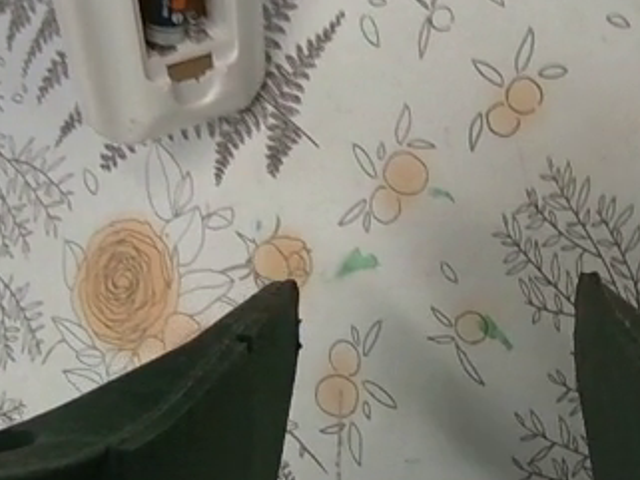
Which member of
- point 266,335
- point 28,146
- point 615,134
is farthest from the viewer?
point 28,146

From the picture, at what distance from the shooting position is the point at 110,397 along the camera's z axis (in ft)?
0.314

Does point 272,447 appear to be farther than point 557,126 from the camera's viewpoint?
No

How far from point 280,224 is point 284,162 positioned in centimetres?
1.7

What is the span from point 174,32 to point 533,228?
0.101 meters

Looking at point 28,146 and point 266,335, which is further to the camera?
point 28,146

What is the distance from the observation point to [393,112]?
8.08 inches

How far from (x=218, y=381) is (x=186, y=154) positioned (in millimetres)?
149

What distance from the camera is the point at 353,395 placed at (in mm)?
207

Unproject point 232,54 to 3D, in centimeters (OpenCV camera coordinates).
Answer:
(-2.2, -4.8, 20.7)

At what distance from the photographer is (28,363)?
10.61 inches

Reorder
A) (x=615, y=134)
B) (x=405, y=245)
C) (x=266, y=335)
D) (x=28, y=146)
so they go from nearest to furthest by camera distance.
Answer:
1. (x=266, y=335)
2. (x=615, y=134)
3. (x=405, y=245)
4. (x=28, y=146)

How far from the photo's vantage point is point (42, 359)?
0.266 meters

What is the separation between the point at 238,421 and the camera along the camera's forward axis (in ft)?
0.359

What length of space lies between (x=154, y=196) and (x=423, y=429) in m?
0.109

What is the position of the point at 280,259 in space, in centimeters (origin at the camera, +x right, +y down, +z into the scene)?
(-1.0, 0.5, 22.1)

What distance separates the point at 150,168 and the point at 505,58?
11.5 centimetres

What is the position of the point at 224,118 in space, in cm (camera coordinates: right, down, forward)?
(-2.7, -3.6, 23.4)

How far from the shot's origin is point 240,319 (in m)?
0.125

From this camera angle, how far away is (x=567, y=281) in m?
0.179

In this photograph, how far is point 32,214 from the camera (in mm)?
273

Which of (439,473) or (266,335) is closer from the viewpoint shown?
(266,335)

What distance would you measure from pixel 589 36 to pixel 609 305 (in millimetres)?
83
